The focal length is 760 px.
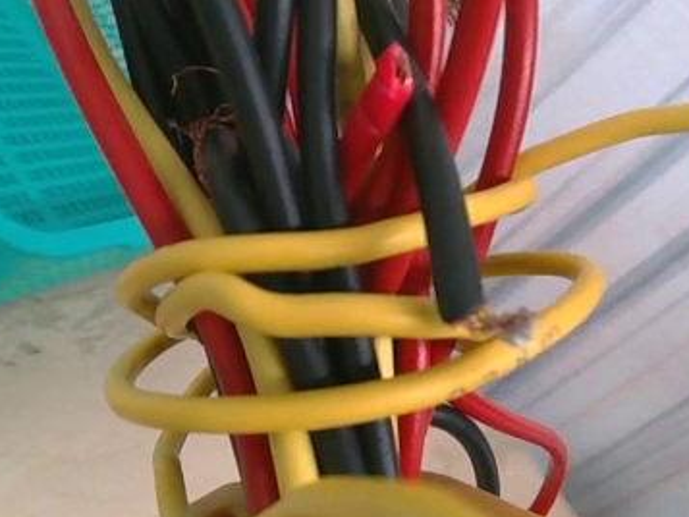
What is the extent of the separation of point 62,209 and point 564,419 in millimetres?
496

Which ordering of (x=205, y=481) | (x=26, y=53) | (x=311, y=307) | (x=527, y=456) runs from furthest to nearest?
(x=527, y=456)
(x=26, y=53)
(x=205, y=481)
(x=311, y=307)

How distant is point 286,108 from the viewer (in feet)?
0.199

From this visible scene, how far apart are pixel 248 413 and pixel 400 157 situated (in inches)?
0.92

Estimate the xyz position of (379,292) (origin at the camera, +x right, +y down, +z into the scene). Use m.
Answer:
(0.003, 0.003, 0.060)

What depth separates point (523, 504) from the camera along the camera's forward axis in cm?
61.8

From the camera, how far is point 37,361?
0.400 metres

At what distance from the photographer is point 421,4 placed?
0.210 ft

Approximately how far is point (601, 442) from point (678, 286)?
0.167 m

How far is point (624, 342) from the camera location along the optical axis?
0.682 meters

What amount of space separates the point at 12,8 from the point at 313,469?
61.3cm

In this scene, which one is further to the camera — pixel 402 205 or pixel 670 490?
pixel 670 490

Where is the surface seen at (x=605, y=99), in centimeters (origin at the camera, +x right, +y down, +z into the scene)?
(22.5, -13.7, 64.9)

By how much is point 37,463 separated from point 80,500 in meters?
0.027

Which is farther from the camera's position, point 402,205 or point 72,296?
point 72,296

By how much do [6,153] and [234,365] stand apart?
468 mm

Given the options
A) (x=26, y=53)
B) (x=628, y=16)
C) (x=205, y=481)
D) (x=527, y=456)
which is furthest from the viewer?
(x=527, y=456)

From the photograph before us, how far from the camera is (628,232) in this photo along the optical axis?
0.662m

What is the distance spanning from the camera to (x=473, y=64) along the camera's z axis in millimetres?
63

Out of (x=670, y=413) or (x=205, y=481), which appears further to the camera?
(x=670, y=413)

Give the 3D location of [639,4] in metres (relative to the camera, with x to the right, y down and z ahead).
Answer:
(0.245, -0.211, 0.621)

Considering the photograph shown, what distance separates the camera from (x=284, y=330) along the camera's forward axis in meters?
0.054

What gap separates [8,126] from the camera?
0.491m
